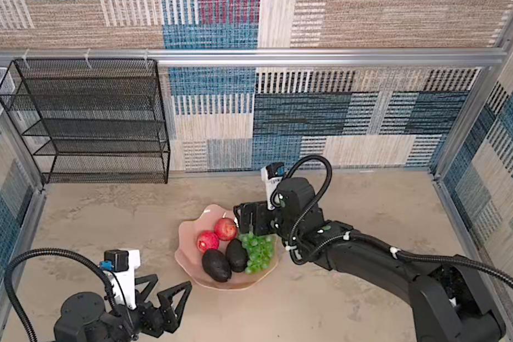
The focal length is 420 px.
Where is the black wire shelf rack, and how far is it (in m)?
(77, 121), 1.124 m
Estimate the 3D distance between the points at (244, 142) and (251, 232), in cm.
40.9
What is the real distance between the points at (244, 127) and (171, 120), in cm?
19.9
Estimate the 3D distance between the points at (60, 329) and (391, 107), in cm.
97.6
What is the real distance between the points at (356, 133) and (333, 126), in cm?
7.7
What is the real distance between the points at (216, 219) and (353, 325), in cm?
41.0
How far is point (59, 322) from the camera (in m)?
0.542
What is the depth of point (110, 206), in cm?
117.3
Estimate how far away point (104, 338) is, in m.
0.587
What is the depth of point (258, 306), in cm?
95.9
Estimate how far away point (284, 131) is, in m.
1.172
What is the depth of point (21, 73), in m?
0.963
